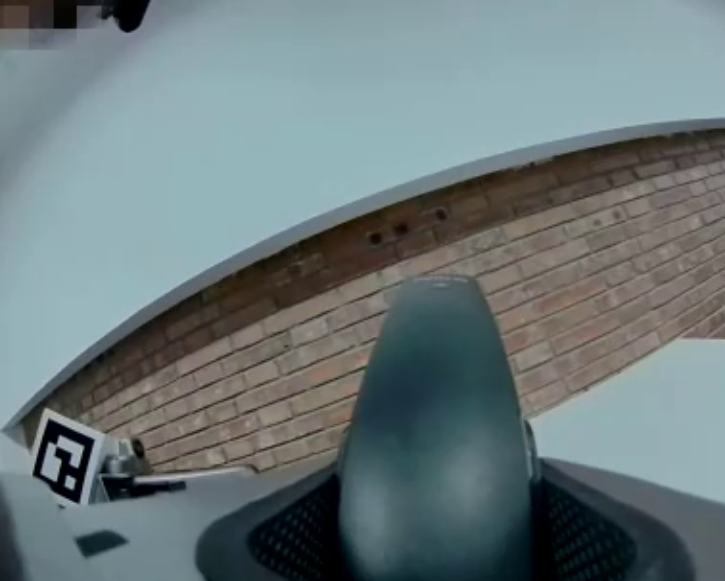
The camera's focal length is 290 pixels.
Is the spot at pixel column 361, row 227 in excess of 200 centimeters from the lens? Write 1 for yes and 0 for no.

0

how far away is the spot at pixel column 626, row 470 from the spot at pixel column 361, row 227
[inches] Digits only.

31.5

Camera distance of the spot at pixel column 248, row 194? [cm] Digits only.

73.9

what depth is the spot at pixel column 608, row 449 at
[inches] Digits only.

13.7

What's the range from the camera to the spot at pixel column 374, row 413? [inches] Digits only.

3.8

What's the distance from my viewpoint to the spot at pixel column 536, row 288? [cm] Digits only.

67.0

